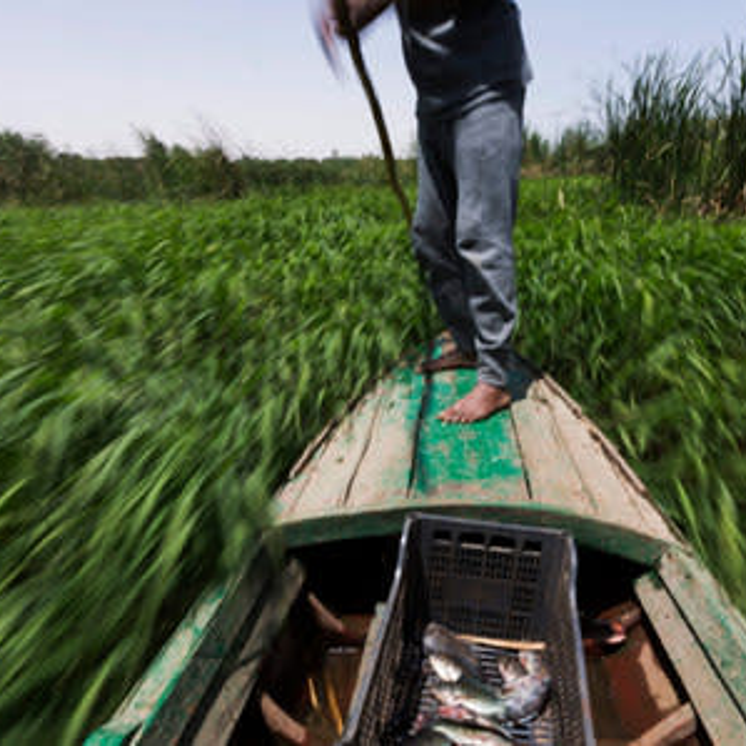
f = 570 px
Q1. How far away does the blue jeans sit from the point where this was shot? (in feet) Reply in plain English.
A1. The range from the camera to the blue jeans is 5.9 feet.

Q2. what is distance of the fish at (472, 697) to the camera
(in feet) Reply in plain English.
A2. Seen from the camera, the fish at (472, 697) lies at a depth of 4.0 feet.

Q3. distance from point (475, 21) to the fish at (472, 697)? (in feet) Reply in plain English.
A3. The 3D distance between point (475, 21) and the fish at (472, 697) comes to 5.9 feet.

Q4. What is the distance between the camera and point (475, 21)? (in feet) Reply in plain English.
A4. From the look of it, point (475, 21) is 5.6 feet from the camera.

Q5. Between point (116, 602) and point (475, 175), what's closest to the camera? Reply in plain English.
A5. Comparing point (116, 602) with point (475, 175), the nearer to the camera is point (116, 602).

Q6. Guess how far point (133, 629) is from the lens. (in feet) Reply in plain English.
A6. In camera coordinates, point (133, 629) has a depth of 3.5 feet.

